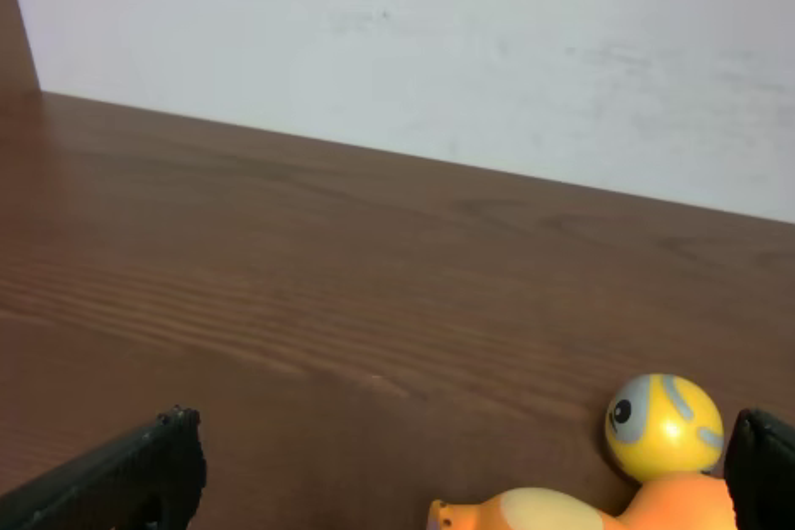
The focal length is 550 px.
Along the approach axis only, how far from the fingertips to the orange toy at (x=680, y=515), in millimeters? 74 mm
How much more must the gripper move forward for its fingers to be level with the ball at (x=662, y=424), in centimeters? 12.9 cm
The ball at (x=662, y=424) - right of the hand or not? Yes
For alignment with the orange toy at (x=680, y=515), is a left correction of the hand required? No
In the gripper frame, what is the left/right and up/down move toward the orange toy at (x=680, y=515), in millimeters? Right: 88 mm and down: 116 mm
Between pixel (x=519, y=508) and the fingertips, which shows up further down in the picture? Pixel (x=519, y=508)
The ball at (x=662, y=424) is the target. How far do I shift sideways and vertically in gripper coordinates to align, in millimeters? Right: 99 mm and down: 121 mm
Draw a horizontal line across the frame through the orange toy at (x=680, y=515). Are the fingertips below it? No
